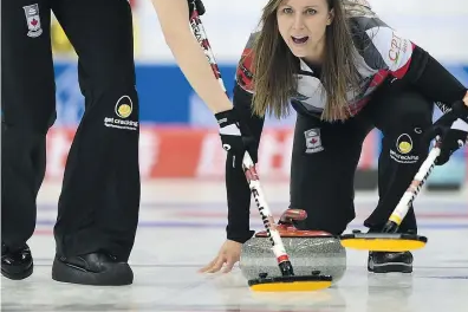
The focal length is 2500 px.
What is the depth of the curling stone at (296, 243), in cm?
802.3
